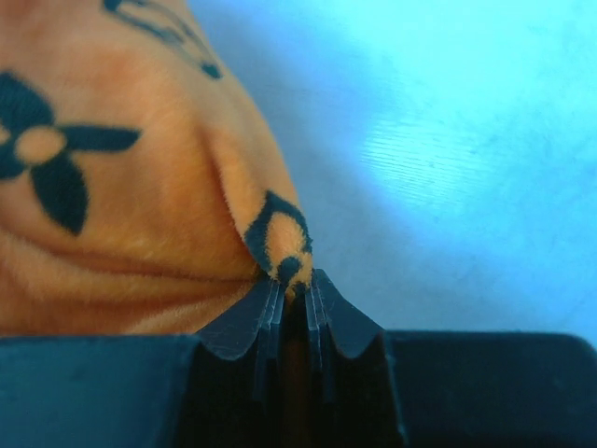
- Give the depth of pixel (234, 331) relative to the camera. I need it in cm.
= 8.0
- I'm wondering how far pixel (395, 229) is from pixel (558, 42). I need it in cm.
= 19.9
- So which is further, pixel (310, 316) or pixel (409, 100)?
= pixel (409, 100)
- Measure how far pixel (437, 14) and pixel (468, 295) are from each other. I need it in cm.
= 25.3
